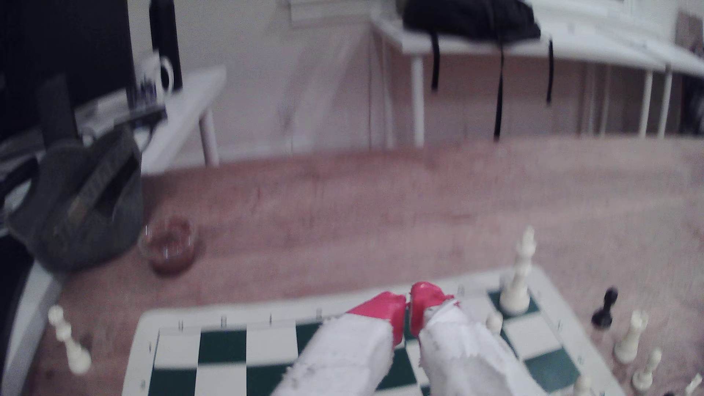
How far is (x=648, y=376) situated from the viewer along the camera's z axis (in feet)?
0.749

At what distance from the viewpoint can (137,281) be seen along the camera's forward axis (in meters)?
0.354

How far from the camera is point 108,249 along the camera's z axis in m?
0.366
